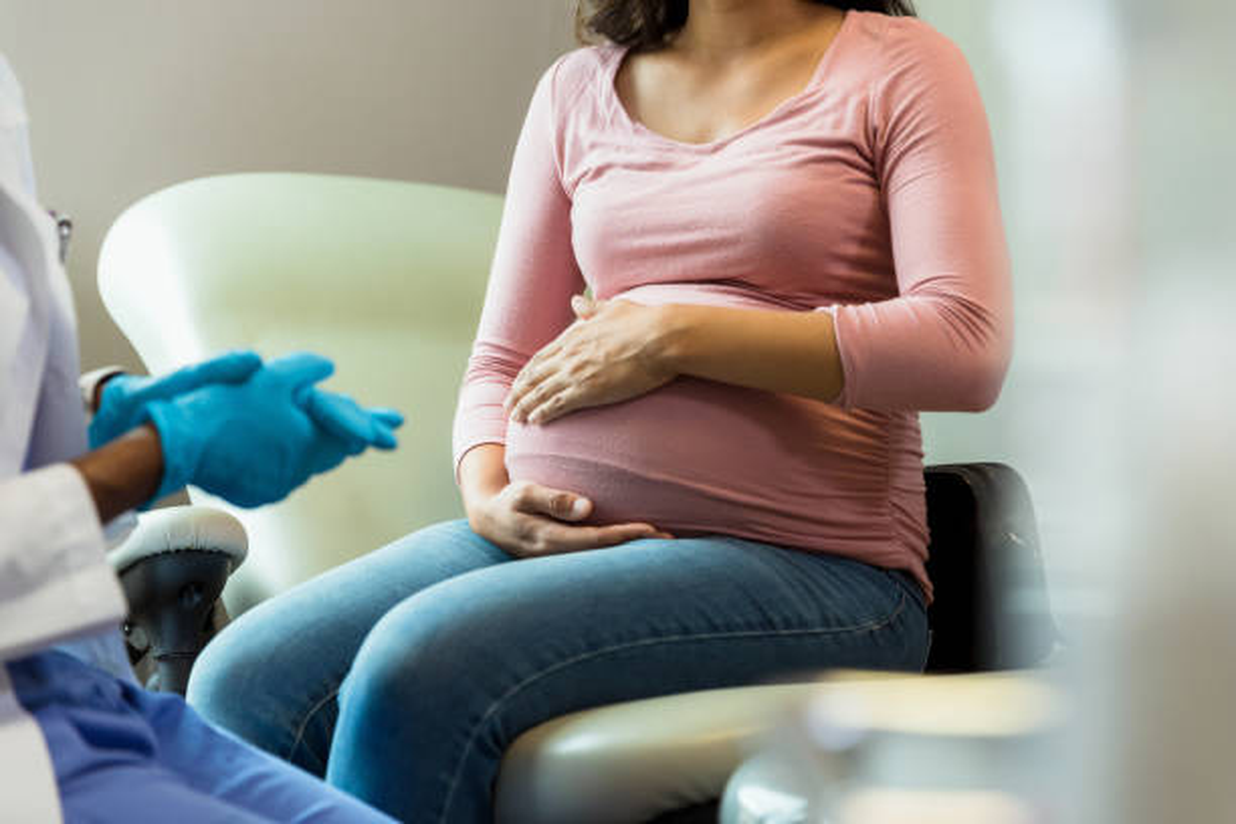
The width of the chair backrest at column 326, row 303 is 0.46 m.
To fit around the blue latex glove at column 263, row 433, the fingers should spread 0.09 m.
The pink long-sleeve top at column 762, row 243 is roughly 0.54 m across.
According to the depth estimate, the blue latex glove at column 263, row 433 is 1.41 m from the camera.
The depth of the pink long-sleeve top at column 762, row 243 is 1.84 m.
